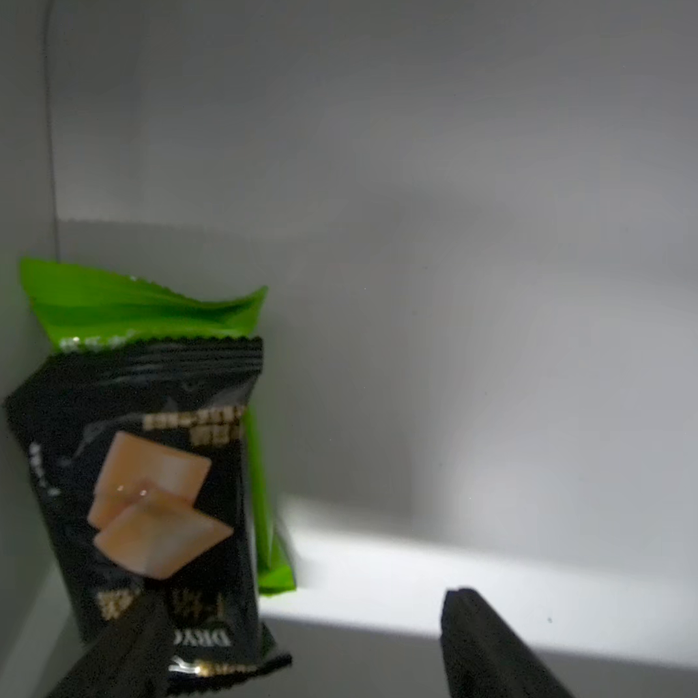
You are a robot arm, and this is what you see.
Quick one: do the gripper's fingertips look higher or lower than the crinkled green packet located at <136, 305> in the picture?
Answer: lower
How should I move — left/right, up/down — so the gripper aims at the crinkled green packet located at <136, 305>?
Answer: 3.4 centimetres left, then 5.8 centimetres up
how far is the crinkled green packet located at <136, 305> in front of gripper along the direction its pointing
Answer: 2.9 centimetres
